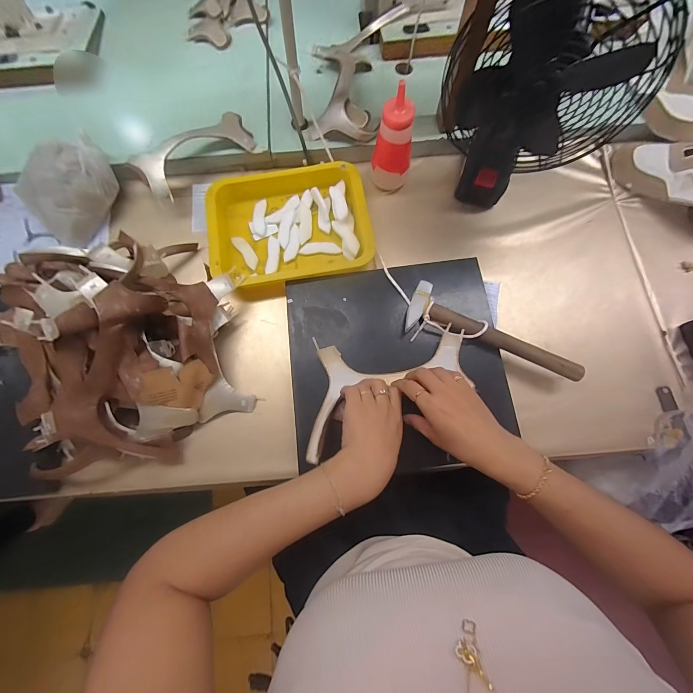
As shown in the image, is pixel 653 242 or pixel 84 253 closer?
pixel 84 253

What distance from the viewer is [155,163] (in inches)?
18.85

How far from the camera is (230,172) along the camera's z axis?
0.554m

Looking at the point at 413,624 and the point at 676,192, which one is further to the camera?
the point at 676,192

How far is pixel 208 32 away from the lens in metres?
0.576

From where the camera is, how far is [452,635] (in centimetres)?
20.0

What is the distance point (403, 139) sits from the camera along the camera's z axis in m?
0.451

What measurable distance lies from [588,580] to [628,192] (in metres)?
0.605

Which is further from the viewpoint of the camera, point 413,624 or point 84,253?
point 84,253

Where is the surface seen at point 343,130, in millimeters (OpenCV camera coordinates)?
(-5, -364, 511)

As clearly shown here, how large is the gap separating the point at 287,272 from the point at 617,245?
0.554 metres

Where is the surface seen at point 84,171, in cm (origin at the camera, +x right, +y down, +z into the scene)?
(-41.2, -27.5, 47.5)

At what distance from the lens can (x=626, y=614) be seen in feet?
1.018

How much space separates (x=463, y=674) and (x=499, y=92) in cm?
53.6

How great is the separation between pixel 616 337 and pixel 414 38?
0.627 m

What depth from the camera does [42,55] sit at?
1.863ft

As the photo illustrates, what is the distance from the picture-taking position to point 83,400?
1.244ft

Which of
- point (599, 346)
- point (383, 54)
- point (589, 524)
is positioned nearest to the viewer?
point (589, 524)

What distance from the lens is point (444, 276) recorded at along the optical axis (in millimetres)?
472

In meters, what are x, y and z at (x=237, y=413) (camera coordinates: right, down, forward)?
(-0.161, 0.099, 0.447)

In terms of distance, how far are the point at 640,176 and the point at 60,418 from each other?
93.6 centimetres

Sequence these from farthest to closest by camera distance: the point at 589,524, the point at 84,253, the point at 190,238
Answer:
the point at 190,238 → the point at 84,253 → the point at 589,524

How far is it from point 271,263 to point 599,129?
18.05 inches
